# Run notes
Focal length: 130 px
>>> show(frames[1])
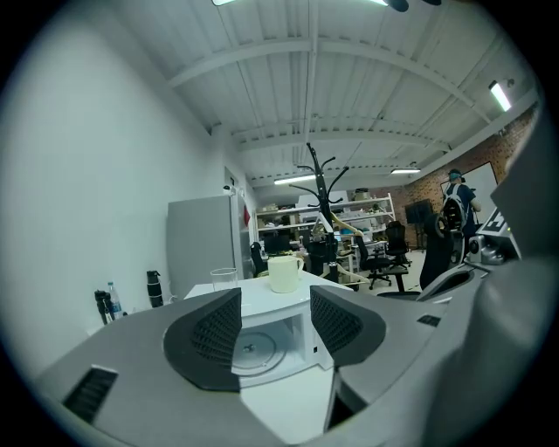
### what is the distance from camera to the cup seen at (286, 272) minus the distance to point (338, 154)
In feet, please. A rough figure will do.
-8

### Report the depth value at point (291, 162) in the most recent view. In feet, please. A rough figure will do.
10

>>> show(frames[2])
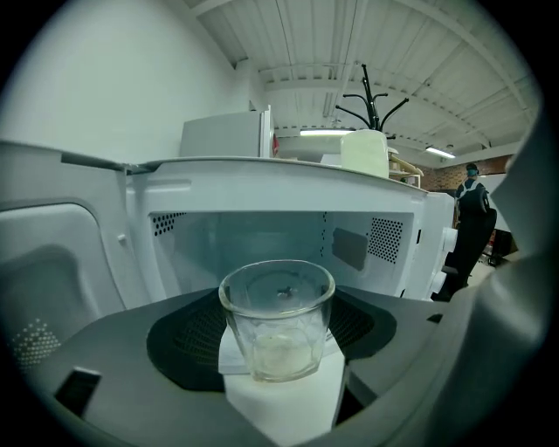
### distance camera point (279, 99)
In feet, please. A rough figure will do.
7

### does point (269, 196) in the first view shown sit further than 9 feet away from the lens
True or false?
True

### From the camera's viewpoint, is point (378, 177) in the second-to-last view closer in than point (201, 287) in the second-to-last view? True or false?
False

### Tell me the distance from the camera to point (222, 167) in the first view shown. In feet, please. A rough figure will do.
5

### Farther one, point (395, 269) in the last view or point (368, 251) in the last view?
point (368, 251) in the last view

